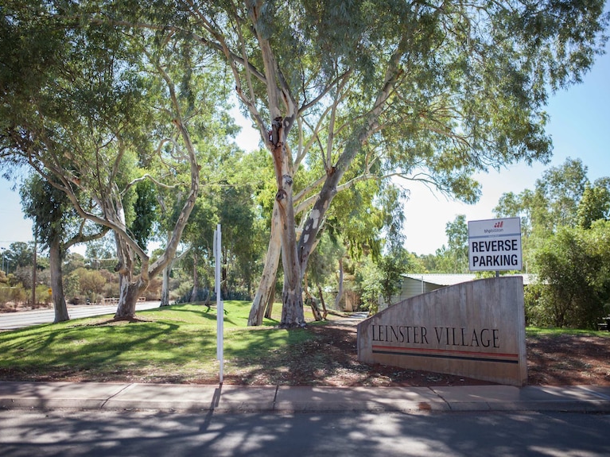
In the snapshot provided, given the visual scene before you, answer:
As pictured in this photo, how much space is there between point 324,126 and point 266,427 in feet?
48.8

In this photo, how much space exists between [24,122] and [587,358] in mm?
14726

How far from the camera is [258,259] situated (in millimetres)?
47097

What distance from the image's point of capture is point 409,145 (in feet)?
58.3

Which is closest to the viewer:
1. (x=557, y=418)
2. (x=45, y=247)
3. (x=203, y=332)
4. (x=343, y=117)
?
(x=557, y=418)

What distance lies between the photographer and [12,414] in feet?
23.6

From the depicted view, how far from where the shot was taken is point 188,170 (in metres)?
25.9

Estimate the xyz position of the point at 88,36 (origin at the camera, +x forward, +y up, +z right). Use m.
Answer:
(14.15, 5.26, -5.91)

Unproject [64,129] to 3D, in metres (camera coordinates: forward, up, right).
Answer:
(16.08, 3.06, -7.48)

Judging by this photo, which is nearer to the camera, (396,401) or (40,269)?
(396,401)

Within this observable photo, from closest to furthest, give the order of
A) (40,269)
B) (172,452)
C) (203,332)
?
(172,452) → (203,332) → (40,269)

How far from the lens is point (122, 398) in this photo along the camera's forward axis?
25.4ft

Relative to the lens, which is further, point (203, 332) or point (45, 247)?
point (45, 247)

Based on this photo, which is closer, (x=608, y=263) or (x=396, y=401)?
(x=396, y=401)

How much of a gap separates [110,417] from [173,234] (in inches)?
463

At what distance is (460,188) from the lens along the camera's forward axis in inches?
745

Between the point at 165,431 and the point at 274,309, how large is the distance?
38.5m

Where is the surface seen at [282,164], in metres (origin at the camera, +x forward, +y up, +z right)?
(14.45, 1.78, -0.62)

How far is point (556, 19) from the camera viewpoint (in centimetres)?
1322

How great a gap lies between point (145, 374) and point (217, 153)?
19.1 m

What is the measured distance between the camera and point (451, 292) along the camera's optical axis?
9.65 meters

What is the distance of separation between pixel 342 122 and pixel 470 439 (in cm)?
1433

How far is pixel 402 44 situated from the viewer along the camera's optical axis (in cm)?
1361
